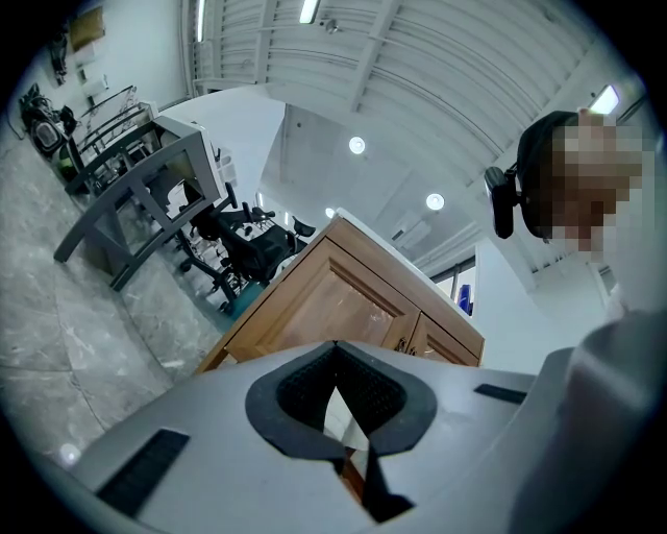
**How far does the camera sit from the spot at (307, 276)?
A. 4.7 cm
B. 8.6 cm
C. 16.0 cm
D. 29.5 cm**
D. 29.5 cm

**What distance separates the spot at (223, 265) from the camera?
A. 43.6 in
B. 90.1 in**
A. 43.6 in

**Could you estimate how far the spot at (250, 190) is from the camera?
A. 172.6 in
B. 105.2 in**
A. 172.6 in

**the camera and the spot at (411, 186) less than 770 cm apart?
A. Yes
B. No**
A. Yes

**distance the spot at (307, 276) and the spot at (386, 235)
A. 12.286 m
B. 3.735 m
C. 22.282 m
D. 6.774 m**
D. 6.774 m

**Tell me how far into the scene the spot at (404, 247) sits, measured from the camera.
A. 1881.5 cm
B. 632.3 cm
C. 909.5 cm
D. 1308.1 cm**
B. 632.3 cm

